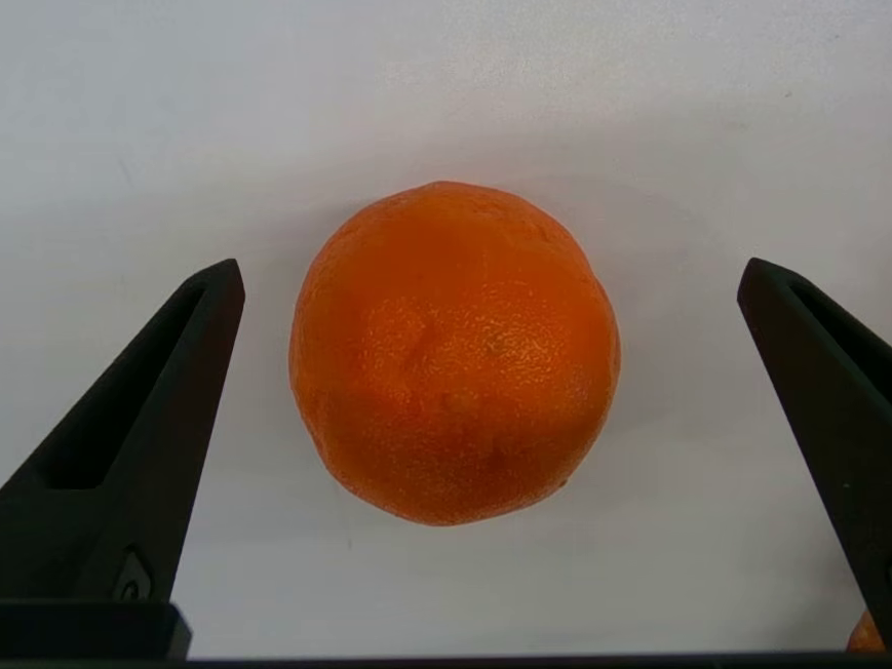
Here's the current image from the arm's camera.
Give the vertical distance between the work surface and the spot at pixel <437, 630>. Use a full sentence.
Relative to the work surface, the height of the spot at pixel <437, 630> is 0.0 cm.

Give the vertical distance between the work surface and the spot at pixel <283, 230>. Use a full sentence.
Measured up from the work surface, the spot at pixel <283, 230> is at 0.0 cm.

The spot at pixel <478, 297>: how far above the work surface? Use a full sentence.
Relative to the work surface, the height of the spot at pixel <478, 297> is 7.1 cm.

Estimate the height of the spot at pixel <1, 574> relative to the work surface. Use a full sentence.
Measured up from the work surface, the spot at pixel <1, 574> is at 13.1 cm.

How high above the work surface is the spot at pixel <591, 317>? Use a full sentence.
Relative to the work surface, the height of the spot at pixel <591, 317> is 6.4 cm.

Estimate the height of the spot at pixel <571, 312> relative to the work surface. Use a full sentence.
Relative to the work surface, the height of the spot at pixel <571, 312> is 6.7 cm.

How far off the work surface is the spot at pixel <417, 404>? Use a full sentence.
Measured up from the work surface, the spot at pixel <417, 404> is at 7.3 cm.

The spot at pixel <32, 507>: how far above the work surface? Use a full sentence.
Measured up from the work surface, the spot at pixel <32, 507> is at 12.4 cm.

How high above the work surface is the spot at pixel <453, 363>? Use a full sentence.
Measured up from the work surface, the spot at pixel <453, 363> is at 7.3 cm.

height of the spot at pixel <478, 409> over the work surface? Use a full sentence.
The spot at pixel <478, 409> is 7.4 cm above the work surface.

